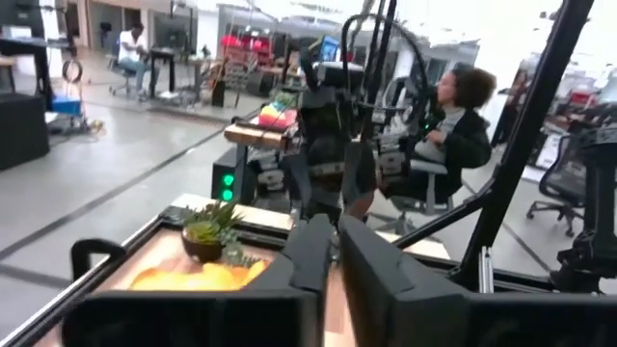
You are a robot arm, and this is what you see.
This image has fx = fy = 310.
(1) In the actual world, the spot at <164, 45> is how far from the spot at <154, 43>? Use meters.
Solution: ~0.15 m
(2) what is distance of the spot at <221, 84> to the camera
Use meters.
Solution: ~5.45 m
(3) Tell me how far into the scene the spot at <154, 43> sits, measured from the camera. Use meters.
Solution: ~5.01 m
